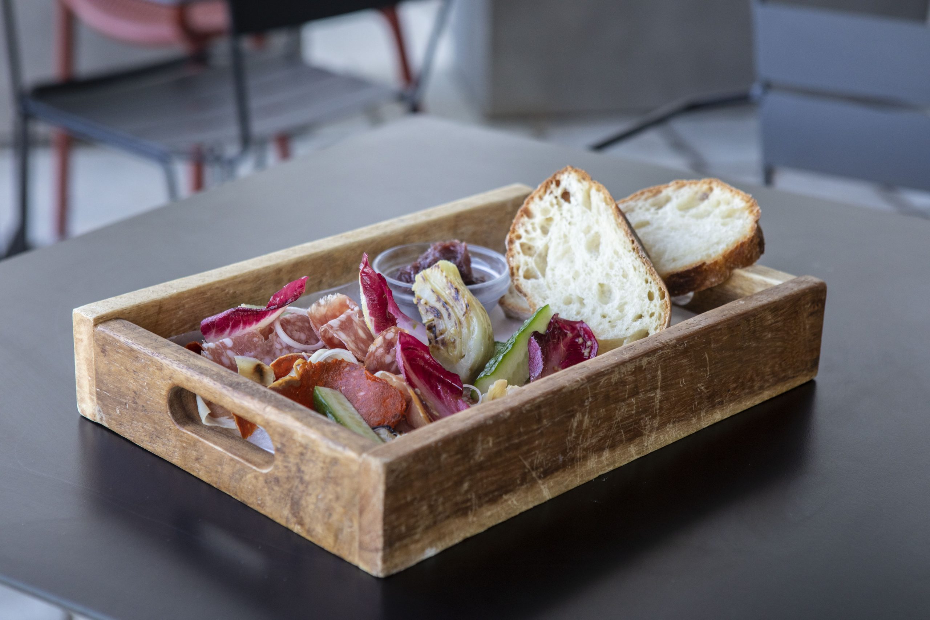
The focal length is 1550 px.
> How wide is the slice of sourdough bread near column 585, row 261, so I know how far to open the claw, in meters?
0.077
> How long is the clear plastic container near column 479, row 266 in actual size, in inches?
3.3
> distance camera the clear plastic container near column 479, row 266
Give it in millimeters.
967
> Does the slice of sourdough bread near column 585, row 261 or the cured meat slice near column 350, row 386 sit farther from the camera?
slice of sourdough bread
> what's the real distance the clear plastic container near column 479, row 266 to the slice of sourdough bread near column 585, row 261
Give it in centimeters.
7.8
